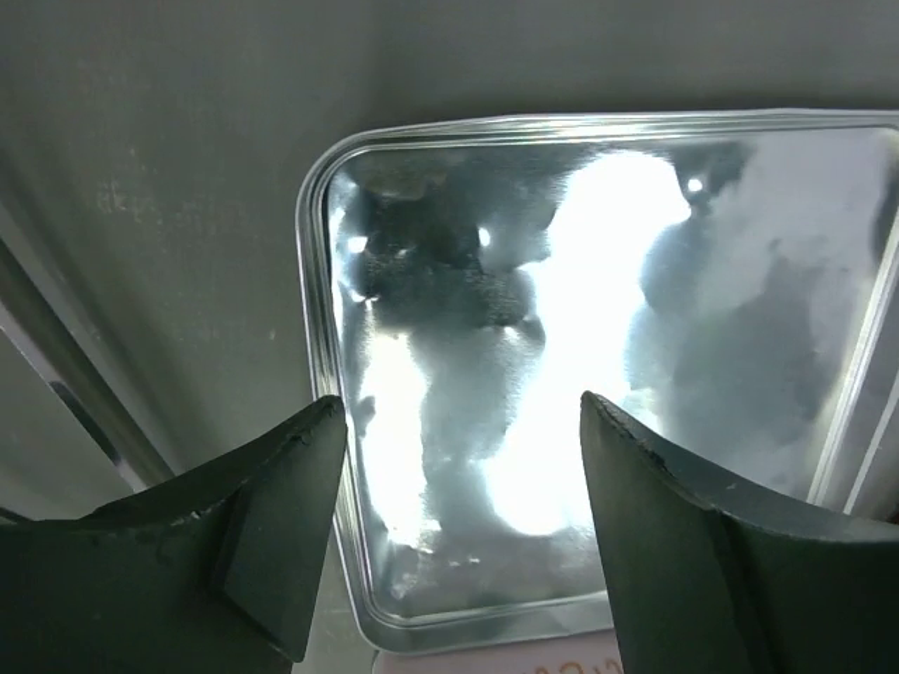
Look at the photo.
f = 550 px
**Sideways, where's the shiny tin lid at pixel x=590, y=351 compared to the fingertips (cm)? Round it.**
Right by 4 cm

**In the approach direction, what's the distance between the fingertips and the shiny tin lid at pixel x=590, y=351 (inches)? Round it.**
1 in

